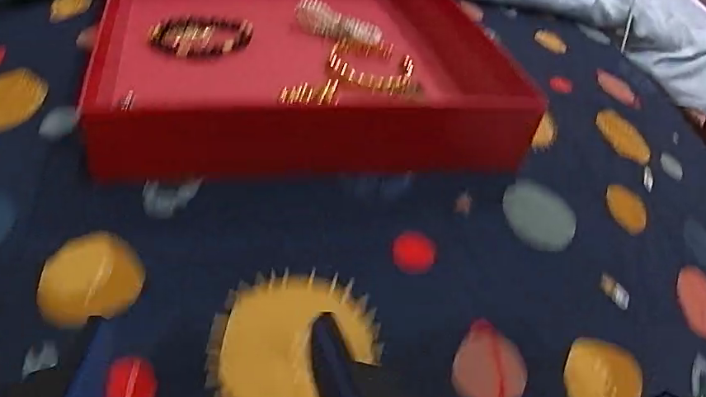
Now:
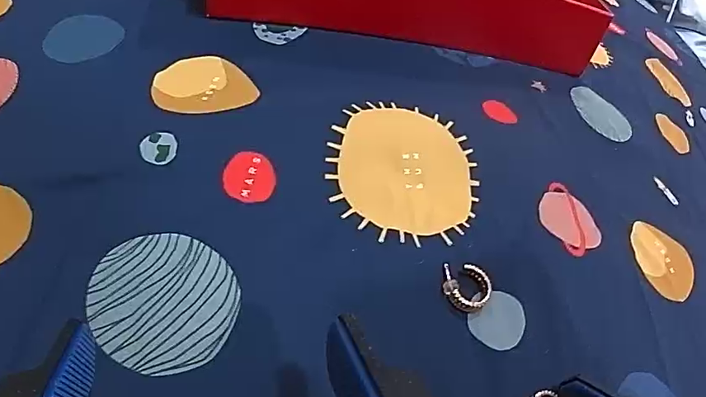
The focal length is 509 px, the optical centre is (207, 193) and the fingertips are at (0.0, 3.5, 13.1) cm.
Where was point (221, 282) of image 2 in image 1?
out of view
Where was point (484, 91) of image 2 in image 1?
[396, 227]
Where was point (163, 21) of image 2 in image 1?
[54, 196]
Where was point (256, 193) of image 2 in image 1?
out of view
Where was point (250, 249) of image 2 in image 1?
out of view
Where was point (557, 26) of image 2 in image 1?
[481, 131]
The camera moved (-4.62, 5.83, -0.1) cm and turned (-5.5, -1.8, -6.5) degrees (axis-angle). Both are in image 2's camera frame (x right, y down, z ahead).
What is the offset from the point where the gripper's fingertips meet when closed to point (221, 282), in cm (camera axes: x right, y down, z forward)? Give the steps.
Same point in image 1: out of view, so can't triangulate
Depth ~ 16.0 cm
Right of the camera = (x - centre x) * depth / focal length = (221 - 207) * 16.0 / 509 = 0.4 cm
Down from the camera = (y - centre y) * depth / focal length = (282 - 193) * 16.0 / 509 = 2.8 cm
From the fingertips = (right, down, depth) - fingertips = (0.4, 2.8, 16.0) - (0.0, 3.5, 13.1) = (0.4, -0.7, 2.9) cm
Between the fingers? no
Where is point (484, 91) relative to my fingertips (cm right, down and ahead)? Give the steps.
Same point in image 1: (396, 227)
Lens distortion: too large to triangulate
Depth ~ 23.3 cm
Right of the camera ~ 14.4 cm
Down from the camera ~ -5.3 cm
From the fingertips = (right, down, depth) - fingertips = (14.4, -5.3, 23.3) - (0.0, 3.5, 13.1) = (14.4, -8.8, 10.2) cm
Between the fingers? no
